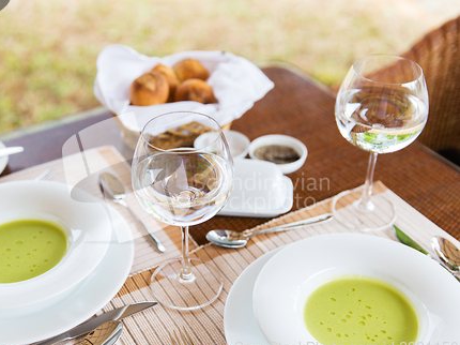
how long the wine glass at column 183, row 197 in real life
about 20.8 cm
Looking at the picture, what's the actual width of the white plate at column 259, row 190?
about 8.0 cm
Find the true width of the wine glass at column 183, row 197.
about 9.5 cm
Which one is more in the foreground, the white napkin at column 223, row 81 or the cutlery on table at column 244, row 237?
the cutlery on table
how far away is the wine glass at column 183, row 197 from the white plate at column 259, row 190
about 18.9 cm
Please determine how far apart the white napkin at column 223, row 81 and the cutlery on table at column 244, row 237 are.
about 28.0 cm
